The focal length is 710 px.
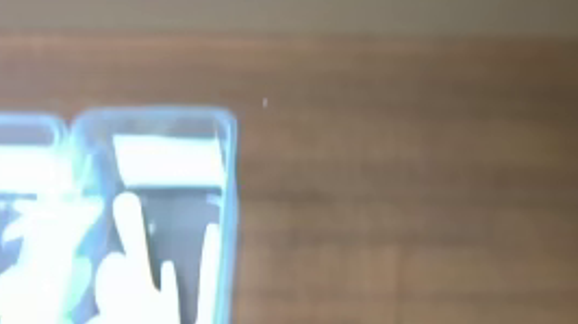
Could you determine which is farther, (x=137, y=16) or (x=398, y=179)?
(x=137, y=16)

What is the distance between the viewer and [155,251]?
62.7 cm

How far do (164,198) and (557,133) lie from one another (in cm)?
38.9

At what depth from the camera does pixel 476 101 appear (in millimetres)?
726

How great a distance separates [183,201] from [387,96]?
0.236m

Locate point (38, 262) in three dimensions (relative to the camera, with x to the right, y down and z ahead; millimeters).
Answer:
(-204, 84, 627)

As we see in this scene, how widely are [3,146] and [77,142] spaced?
70 millimetres

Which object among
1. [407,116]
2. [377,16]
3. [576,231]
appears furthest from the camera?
[377,16]

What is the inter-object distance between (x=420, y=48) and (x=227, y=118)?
29.0 cm

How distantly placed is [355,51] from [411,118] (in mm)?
117

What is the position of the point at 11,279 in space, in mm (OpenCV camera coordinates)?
(-222, 97, 620)

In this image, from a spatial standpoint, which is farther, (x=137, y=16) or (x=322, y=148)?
(x=137, y=16)

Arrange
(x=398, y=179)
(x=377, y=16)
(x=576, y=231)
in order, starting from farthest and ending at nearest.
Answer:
(x=377, y=16) → (x=398, y=179) → (x=576, y=231)

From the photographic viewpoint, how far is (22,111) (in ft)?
2.450

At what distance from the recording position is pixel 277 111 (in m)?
0.730

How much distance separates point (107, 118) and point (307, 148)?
7.39 inches

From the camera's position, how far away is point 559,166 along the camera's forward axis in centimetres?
66.3

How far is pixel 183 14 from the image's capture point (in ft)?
2.598

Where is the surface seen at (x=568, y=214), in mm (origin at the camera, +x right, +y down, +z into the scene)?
(261, 48, 625)

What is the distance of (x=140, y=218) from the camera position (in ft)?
2.116

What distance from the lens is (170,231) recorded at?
2.094 ft

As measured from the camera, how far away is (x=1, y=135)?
615 mm

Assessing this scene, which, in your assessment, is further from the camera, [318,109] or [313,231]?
[318,109]
